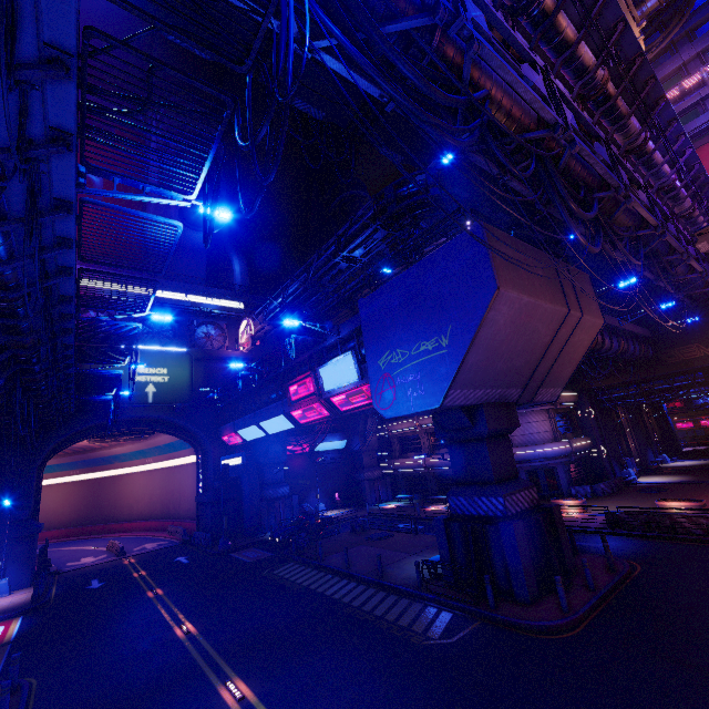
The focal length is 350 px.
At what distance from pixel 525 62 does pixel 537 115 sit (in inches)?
59.1

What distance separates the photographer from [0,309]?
32.2 ft

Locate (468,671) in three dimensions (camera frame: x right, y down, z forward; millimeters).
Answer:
(3176, 8876, 9914)

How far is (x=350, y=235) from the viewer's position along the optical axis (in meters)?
27.7

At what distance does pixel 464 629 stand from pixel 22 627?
71.7ft

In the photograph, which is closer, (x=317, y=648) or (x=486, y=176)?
(x=317, y=648)

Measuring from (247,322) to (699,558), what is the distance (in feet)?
138

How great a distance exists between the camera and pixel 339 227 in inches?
2201

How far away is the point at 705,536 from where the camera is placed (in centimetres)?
1717

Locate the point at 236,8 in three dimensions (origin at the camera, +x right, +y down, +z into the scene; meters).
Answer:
(-1.73, -5.06, 5.18)

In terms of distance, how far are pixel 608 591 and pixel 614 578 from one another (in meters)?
1.13

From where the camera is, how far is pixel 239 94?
6125cm

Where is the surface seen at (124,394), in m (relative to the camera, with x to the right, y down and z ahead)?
(-20.57, 3.62, 31.72)

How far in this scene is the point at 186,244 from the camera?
4906 centimetres

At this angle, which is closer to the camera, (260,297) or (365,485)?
(365,485)

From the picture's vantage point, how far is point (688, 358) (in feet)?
96.5

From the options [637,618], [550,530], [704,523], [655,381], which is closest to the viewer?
[637,618]

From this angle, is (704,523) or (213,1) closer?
(213,1)

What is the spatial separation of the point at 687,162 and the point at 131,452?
6109 centimetres

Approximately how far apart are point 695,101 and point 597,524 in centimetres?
4139

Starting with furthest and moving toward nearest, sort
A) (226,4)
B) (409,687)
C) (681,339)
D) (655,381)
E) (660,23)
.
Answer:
(660,23)
(655,381)
(681,339)
(409,687)
(226,4)

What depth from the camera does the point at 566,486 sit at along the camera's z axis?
3134 centimetres

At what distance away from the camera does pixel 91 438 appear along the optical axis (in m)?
33.8
